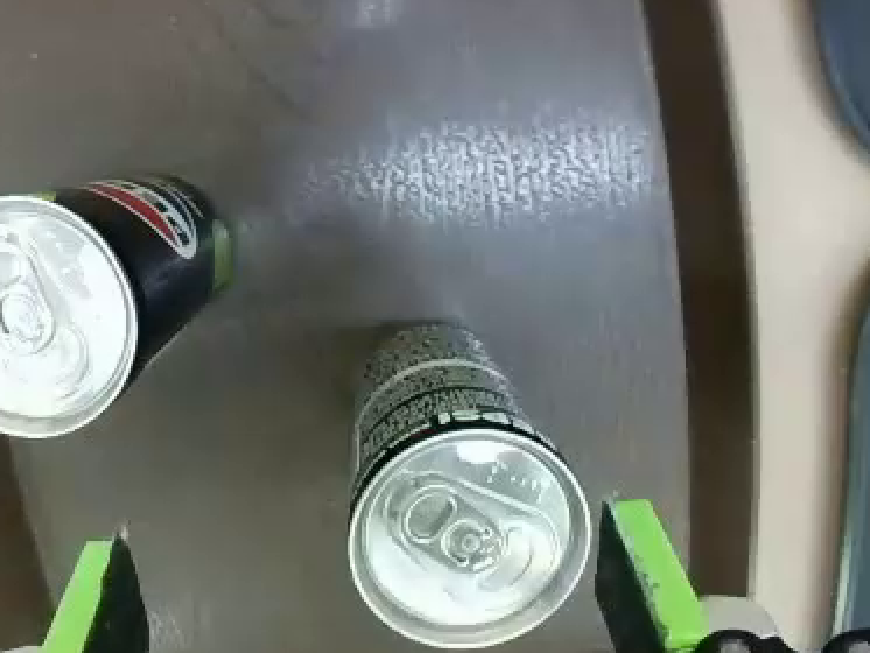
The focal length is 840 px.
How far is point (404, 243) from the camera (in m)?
0.280
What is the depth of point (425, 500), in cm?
17.3
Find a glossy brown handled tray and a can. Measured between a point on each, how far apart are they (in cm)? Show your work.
Glossy brown handled tray: pixel (472, 141), depth ≈ 27.1 cm
Can: pixel (472, 532), depth ≈ 17.4 cm
Offset in the image plane ≈ 10.6 cm
Depth offset = 27.1 − 17.4 = 9.7 cm
Total distance = √(offset in the image plane² + depth offset²) = √(10.6² + 9.7²) = 14.4 cm
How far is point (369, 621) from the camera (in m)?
0.311
